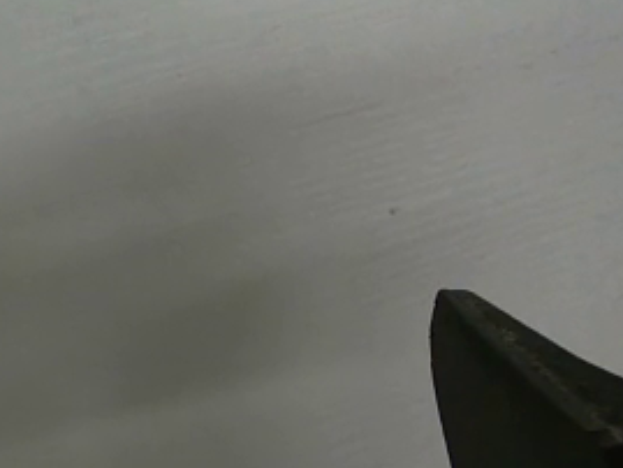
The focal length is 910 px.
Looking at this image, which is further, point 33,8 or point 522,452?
point 33,8

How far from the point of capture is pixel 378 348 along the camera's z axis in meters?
0.251

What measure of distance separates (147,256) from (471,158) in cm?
8.7

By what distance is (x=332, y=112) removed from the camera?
0.229 metres

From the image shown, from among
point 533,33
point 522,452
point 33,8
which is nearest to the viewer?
point 522,452

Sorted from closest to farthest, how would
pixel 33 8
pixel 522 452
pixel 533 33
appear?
pixel 522 452, pixel 33 8, pixel 533 33

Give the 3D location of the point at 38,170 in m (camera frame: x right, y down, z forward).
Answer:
(-0.068, -0.016, 0.219)

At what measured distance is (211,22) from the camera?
0.217m

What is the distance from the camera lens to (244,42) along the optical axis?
0.720 ft

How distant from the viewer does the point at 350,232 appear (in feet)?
0.785

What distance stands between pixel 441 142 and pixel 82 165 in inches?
3.58

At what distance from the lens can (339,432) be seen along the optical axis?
0.256 metres

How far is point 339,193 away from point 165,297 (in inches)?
2.06

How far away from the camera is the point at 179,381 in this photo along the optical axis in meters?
0.243

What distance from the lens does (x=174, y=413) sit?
24.6cm

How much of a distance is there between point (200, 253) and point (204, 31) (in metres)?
0.056

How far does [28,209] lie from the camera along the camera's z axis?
222 mm

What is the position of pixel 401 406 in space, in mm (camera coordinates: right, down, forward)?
(24, 48, 257)

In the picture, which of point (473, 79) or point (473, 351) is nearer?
point (473, 351)

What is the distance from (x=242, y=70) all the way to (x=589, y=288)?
112mm

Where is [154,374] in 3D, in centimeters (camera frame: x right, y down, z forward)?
(-4.2, 3.7, 24.1)

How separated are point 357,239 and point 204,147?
4.7 cm
